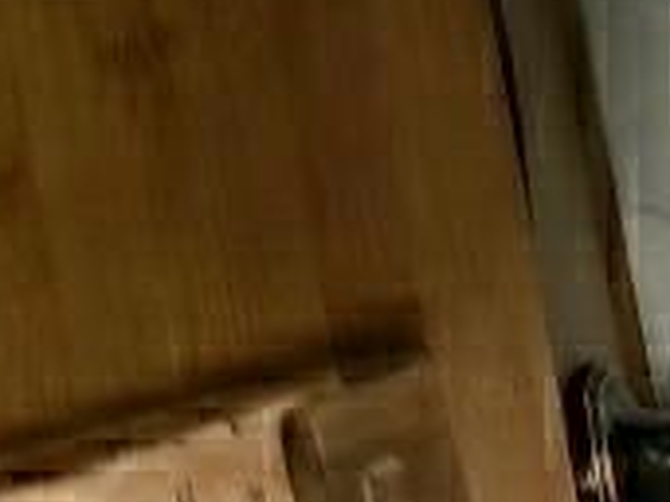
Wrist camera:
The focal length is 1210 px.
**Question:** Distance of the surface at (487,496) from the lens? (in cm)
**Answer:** 26.3

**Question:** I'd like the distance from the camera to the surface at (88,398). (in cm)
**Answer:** 30.0

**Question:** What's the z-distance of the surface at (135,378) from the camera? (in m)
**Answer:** 0.294

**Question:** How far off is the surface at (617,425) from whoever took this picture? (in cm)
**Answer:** 28.3

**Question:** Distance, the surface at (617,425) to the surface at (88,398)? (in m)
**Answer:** 0.124

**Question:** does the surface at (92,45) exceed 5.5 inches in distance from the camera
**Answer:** yes

